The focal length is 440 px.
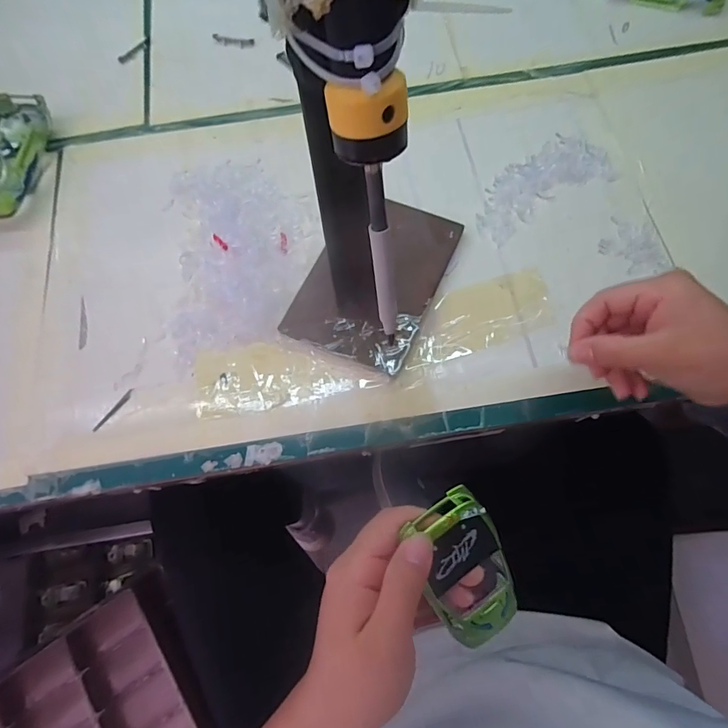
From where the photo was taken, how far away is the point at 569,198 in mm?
386

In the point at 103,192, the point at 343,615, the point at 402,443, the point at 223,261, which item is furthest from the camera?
the point at 103,192

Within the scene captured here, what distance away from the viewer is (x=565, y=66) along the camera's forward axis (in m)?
0.444

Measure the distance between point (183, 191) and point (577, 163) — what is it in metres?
0.362

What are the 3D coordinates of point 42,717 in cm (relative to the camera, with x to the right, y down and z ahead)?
(-59.5, 65.5, 80.2)

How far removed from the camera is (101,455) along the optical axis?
0.323 meters

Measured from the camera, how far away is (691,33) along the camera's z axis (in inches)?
17.70

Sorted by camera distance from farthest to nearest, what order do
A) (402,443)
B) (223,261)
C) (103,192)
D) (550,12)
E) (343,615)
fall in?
(550,12), (103,192), (223,261), (402,443), (343,615)

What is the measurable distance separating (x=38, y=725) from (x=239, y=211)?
3.357 feet

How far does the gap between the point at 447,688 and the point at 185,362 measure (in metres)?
0.324

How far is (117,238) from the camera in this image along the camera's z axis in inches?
15.30

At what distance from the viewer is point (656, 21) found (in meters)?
0.458

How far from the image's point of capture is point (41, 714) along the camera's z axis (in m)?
0.804

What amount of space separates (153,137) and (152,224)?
0.339 feet

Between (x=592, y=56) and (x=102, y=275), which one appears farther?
(x=592, y=56)

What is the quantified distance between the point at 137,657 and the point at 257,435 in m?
0.801

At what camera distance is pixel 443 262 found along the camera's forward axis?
0.362m

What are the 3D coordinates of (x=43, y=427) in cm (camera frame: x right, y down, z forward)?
(-24.5, 4.9, 33.1)

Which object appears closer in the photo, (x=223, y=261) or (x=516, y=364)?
(x=516, y=364)

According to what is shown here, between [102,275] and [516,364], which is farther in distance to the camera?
[102,275]

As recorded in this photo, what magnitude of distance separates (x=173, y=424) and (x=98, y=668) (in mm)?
805

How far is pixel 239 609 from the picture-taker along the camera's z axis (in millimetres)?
466

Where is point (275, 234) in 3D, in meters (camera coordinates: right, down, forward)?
(-0.078, -0.114, 0.382)
